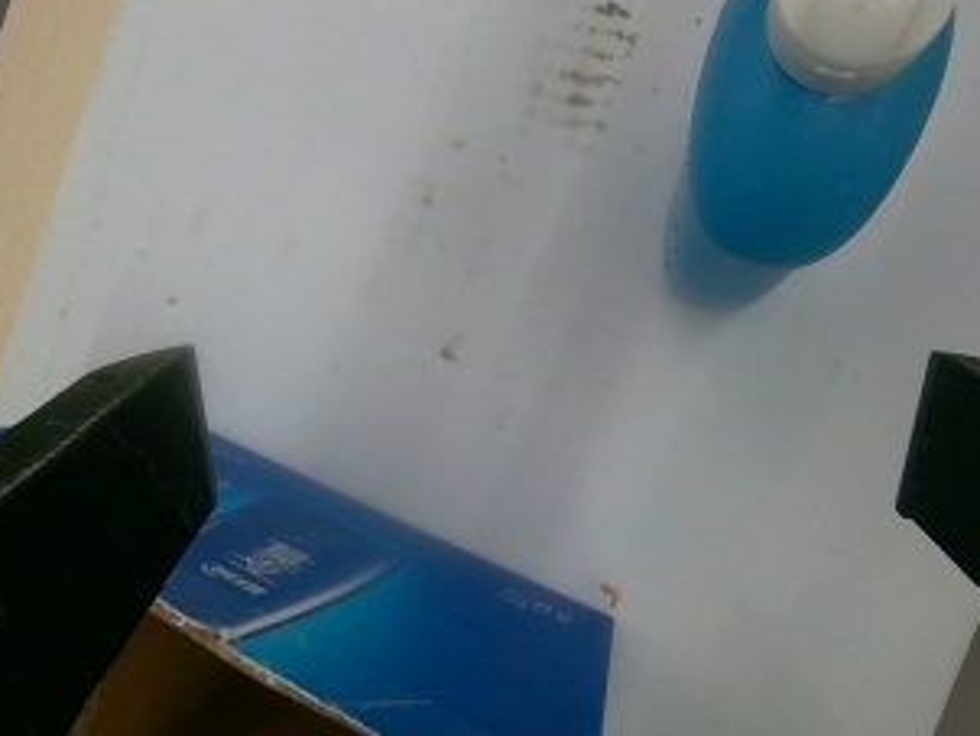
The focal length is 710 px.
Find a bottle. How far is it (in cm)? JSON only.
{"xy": [829, 47], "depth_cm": 13.6}
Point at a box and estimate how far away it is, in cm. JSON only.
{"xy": [332, 627], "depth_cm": 22.2}
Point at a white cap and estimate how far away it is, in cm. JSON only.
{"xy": [858, 8], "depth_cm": 13.1}
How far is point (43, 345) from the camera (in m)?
0.396
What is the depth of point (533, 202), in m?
0.338
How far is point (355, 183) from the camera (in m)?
0.358
